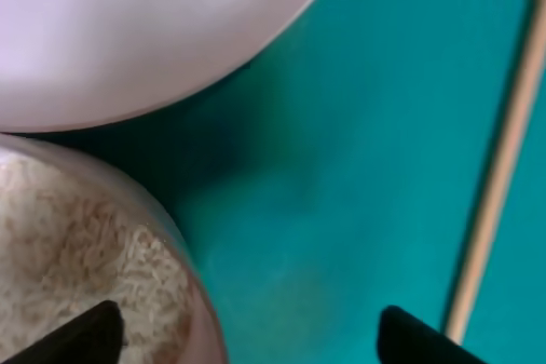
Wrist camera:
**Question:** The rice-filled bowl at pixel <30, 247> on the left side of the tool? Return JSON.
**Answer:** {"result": true}

